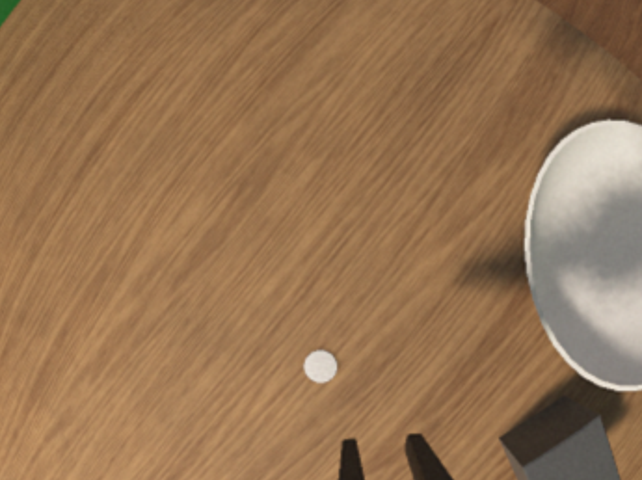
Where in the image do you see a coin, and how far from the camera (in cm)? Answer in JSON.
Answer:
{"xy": [321, 365], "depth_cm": 26.5}

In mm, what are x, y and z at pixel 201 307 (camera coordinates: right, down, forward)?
(-89, 50, 286)

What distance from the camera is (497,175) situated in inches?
10.51

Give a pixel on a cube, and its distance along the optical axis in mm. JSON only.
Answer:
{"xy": [561, 460], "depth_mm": 181}

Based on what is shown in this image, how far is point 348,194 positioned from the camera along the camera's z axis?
281mm

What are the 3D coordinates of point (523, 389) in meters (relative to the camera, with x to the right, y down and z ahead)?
(0.145, 0.103, 0.243)

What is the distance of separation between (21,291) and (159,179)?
0.194 meters

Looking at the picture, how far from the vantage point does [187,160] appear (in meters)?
0.305

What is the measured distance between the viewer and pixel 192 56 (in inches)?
12.61

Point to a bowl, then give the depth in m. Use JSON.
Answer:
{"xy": [622, 255], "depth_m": 0.240}

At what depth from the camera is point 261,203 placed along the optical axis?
29.0 centimetres

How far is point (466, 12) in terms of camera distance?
11.36 inches

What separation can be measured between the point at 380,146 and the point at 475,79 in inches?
3.81

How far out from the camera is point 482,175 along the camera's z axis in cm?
26.9

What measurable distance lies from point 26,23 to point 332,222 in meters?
0.506

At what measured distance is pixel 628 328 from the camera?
227 mm

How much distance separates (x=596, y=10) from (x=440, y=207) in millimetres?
1474
